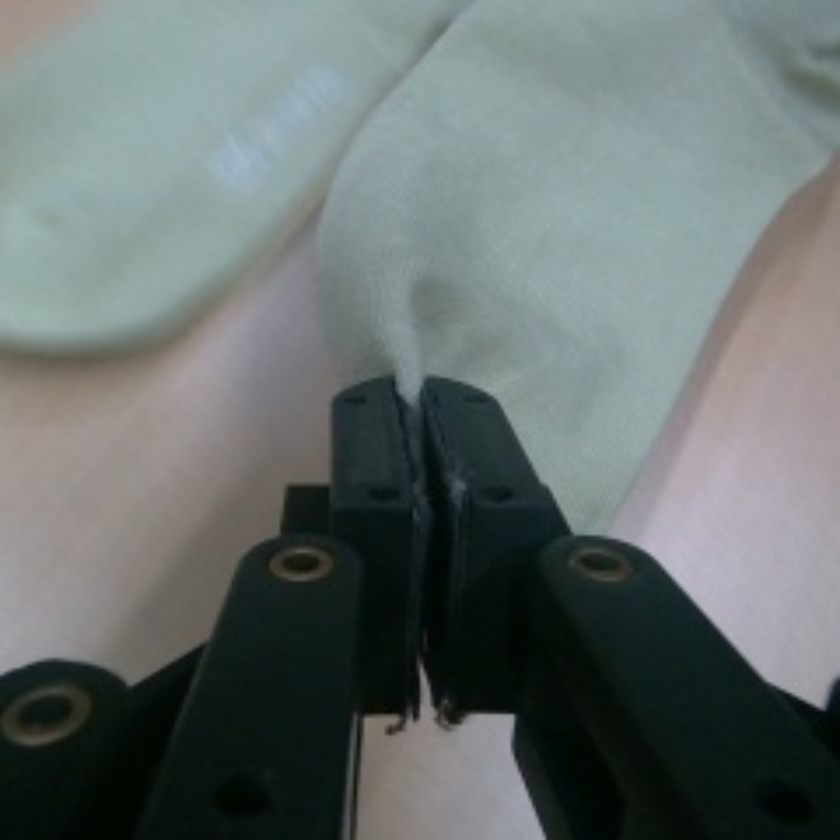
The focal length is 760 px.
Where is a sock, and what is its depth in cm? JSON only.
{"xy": [575, 166], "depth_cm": 16.6}
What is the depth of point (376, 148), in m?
0.14
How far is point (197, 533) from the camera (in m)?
0.15
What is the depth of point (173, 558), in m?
0.15
